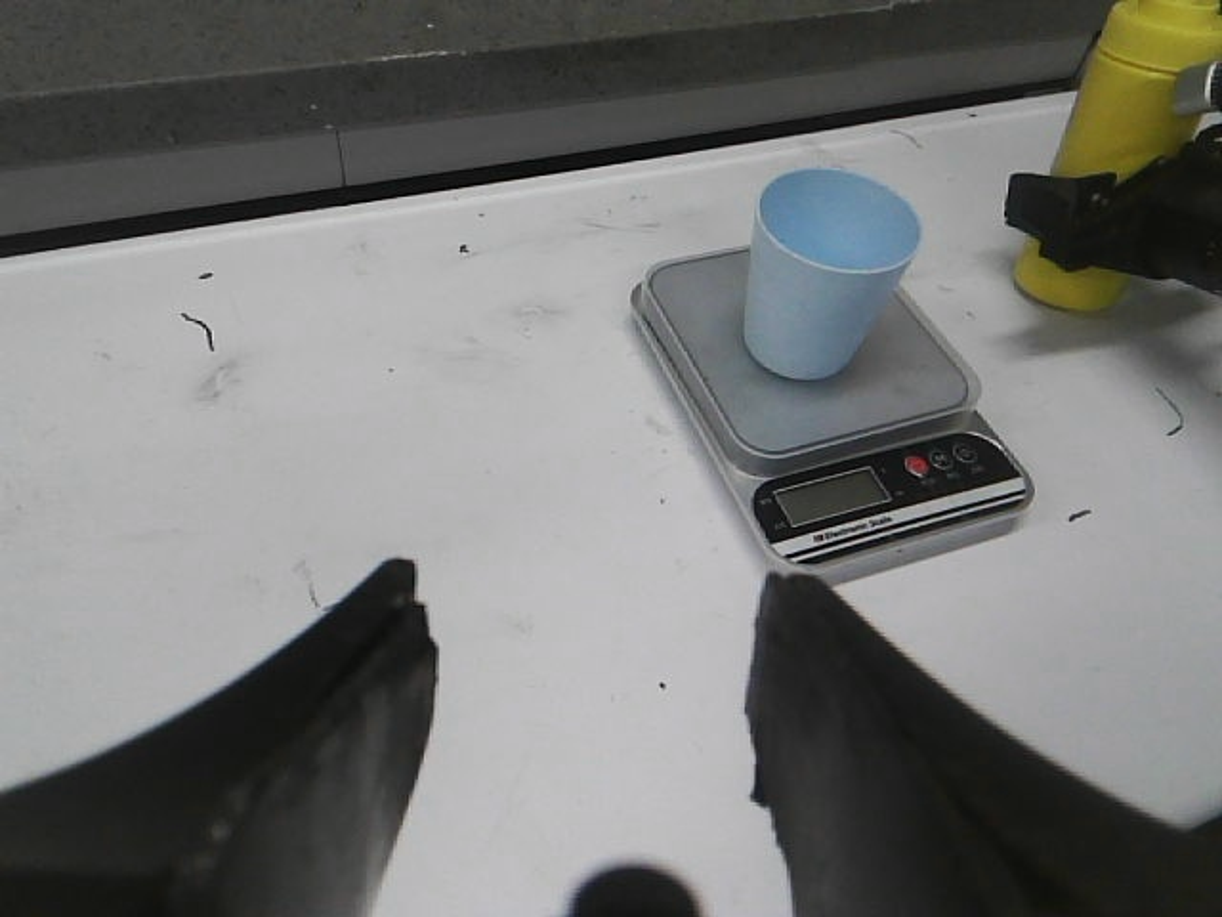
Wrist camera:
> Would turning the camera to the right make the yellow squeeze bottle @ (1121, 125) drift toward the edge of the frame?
no
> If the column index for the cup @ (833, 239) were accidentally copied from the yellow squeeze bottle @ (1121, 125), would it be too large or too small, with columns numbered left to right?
too large
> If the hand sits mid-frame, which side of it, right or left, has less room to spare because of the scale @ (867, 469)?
right
